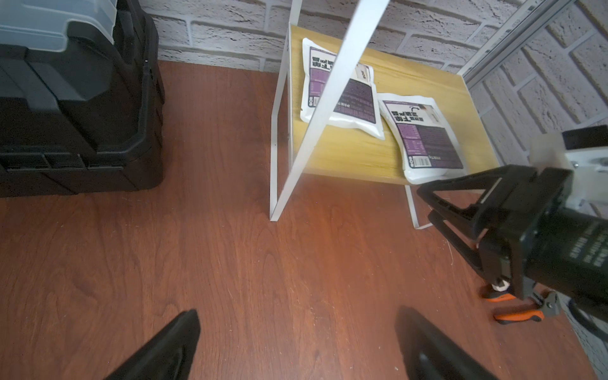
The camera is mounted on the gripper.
I need to move sideways to line up with the white shelf leg at pixel <366, 29>, and the move is three centimetres to the right.
Measured in the wrist cam image, the white shelf leg at pixel <366, 29>'s vertical distance from the end effector's aim line is eleven centimetres up.
